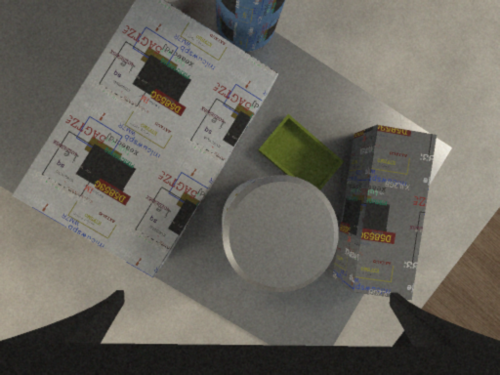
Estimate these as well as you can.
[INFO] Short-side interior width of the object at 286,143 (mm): 36 mm
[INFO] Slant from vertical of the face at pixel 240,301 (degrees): 90 degrees
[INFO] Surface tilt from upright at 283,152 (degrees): 90 degrees
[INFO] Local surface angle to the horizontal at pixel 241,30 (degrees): 90 degrees
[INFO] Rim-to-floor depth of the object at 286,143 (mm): 8 mm
